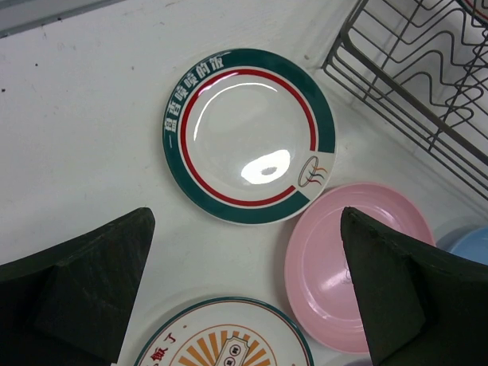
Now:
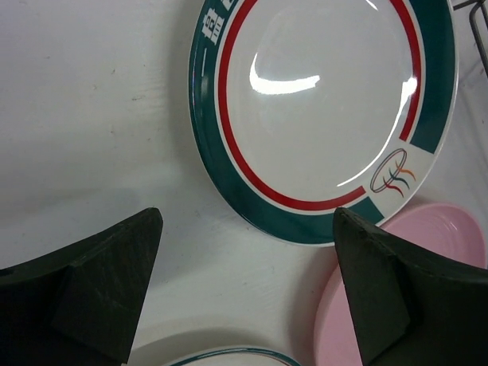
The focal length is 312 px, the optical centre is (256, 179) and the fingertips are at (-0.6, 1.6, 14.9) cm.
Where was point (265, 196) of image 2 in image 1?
[228, 202]
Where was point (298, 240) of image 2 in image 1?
[259, 222]
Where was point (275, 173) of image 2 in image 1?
[231, 189]
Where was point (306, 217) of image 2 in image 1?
[257, 209]
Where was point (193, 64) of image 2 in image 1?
[164, 144]
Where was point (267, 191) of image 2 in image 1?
[229, 200]
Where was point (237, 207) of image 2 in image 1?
[213, 212]
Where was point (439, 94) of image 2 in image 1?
[326, 121]
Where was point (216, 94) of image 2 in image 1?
[181, 154]
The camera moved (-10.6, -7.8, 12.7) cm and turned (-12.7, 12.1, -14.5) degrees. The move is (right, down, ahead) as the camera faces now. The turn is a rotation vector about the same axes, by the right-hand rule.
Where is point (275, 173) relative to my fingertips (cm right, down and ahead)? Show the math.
In image 1: (231, 189)
Lens distortion: small
With the camera's turn undone = (231, 189) rotated by (12.7, -12.1, 14.5) degrees = (169, 103)
Disparity in x = 169 - 275 = -106 px
Pixels from centre = 169 - 256 = -87 px
Depth = (focal length × move right - pixels from centre × move ahead) / disparity = (312 × (-10.6) - (-87) × 12.7) / (-106) = (-3307.2 - (-1104.9)) / (-106) = -2202.3 / (-106) = 20.8 cm
Right of the camera = (x - centre x) × depth / focal length = (275 - 256) × 20.8 / 312 = 1.3 cm
Down from the camera = (y - centre y) × depth / focal length = (173 - 179) × 20.8 / 312 = -0.4 cm
Offset = (right, down, depth) - fingertips = (1.3, -0.4, 20.8) - (-0.6, 1.6, 14.9) = (1.9, -2.0, 5.9) cm
Between the fingers? no
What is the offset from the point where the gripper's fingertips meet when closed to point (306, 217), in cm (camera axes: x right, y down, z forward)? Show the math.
In image 1: (257, 209)
Lens distortion: small
With the camera's turn undone = (257, 209) rotated by (12.7, -12.1, 14.5) degrees = (192, 131)
Disparity in x = 192 - 306 = -114 px
Pixels from centre = 192 - 256 = -64 px
Depth = (focal length × move right - pixels from centre × move ahead) / disparity = (312 × (-10.6) - (-64) × 12.7) / (-114) = (-3307.2 - (-812.8)) / (-114) = -2494.4 / (-114) = 21.9 cm
Right of the camera = (x - centre x) × depth / focal length = (306 - 256) × 21.9 / 312 = 3.5 cm
Down from the camera = (y - centre y) × depth / focal length = (217 - 179) × 21.9 / 312 = 2.7 cm
Offset = (right, down, depth) - fingertips = (3.5, 2.7, 21.9) - (-0.6, 1.6, 14.9) = (4.1, 1.1, 7.0) cm
Between the fingers? no
